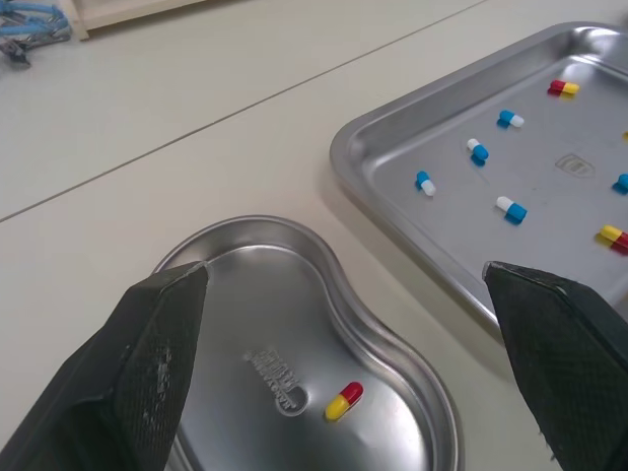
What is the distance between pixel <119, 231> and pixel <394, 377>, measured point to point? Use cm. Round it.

Approximately 19 cm.

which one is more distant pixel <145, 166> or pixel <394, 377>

Pixel <145, 166>.

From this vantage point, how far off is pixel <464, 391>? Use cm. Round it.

Approximately 19 cm.

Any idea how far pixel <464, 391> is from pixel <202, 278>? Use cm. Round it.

Approximately 15 cm.

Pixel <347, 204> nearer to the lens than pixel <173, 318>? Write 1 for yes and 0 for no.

0

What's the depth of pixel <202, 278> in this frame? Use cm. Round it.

Approximately 10 cm.

